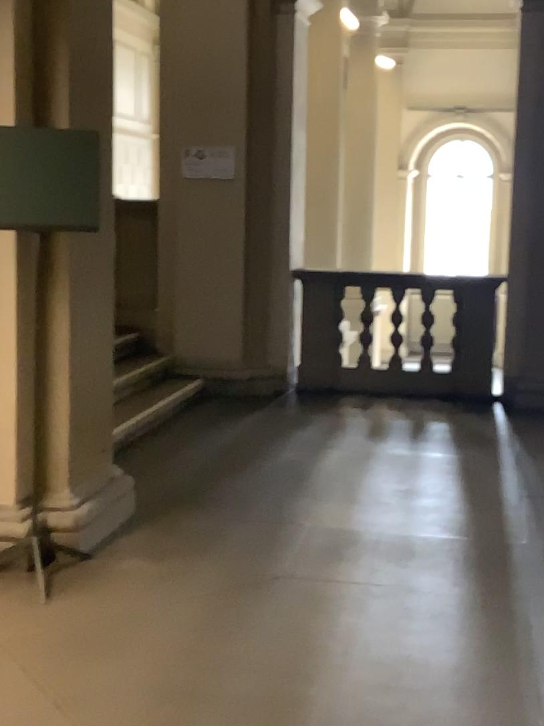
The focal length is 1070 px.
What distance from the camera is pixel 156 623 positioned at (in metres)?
3.97

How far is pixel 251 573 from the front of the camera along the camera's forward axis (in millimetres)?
4485

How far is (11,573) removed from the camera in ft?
14.7

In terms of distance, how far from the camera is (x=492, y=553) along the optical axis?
4.74 metres

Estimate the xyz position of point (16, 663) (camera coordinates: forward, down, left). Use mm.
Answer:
(3615, 983, 836)

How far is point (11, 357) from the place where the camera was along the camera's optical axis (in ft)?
14.8

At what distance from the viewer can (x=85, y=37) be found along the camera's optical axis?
15.5 ft

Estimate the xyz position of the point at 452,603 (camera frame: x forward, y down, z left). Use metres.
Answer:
(4.16, 0.93, -0.70)

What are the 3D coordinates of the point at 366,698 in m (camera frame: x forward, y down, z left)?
(3.39, 1.05, -0.30)

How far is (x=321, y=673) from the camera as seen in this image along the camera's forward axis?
3.56m

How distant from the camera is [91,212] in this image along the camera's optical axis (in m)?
4.56

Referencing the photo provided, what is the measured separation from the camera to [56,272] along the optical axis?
440 cm
